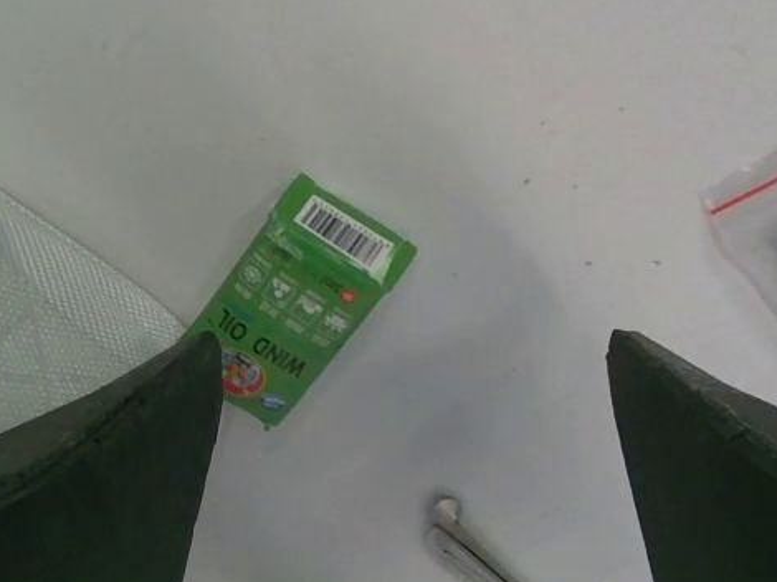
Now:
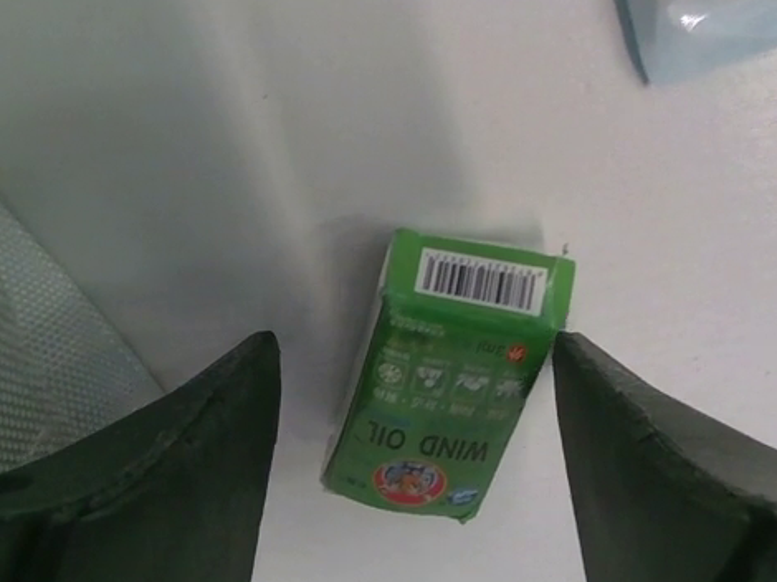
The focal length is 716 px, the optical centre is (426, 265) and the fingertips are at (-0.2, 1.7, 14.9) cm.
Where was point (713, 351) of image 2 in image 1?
[547, 111]
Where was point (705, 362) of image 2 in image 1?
[554, 123]
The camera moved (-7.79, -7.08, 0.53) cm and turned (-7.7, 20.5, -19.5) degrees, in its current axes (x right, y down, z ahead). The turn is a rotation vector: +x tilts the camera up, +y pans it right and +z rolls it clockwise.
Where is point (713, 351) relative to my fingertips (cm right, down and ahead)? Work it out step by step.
Match in image 1: (547, 111)
Lens distortion: small
With the camera's turn undone = (547, 111) rotated by (7.7, -20.5, 19.5) degrees = (355, 17)
Disparity in x = 355 - 713 = -358 px
Pixels from centre = 355 - 426 = -71 px
Depth = (focal length * move right - pixels from centre * move ahead) / disparity = (716 * (-7.79) - (-71) * 0.53) / (-358) = (-5577.64 - (-37.63)) / (-358) = -5540.01 / (-358) = 15.5 cm
Right of the camera = (x - centre x) * depth / focal length = (713 - 426) * 15.5 / 716 = 6.2 cm
Down from the camera = (y - centre y) * depth / focal length = (351 - 265) * 15.5 / 716 = 1.9 cm
From the fingertips = (right, down, depth) - fingertips = (6.2, 1.9, 15.5) - (-0.2, 1.7, 14.9) = (6.4, 0.2, 0.6) cm
Is that point where the fingertips would close? no
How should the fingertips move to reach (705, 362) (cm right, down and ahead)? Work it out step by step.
Match in image 1: (554, 123)
Lens distortion: small
With the camera's turn undone = (554, 123) rotated by (7.7, -20.5, 19.5) degrees = (358, 32)
Disparity in x = 358 - 705 = -347 px
Pixels from centre = 358 - 426 = -68 px
Depth = (focal length * move right - pixels from centre * move ahead) / disparity = (716 * (-7.79) - (-68) * 0.53) / (-347) = (-5577.64 - (-36.04)) / (-347) = -5541.6 / (-347) = 16.0 cm
Right of the camera = (x - centre x) * depth / focal length = (705 - 426) * 16.0 / 716 = 6.2 cm
Down from the camera = (y - centre y) * depth / focal length = (362 - 265) * 16.0 / 716 = 2.2 cm
From the fingertips = (right, down, depth) - fingertips = (6.2, 2.2, 16.0) - (-0.2, 1.7, 14.9) = (6.4, 0.5, 1.1) cm
Is that point where the fingertips would close? no
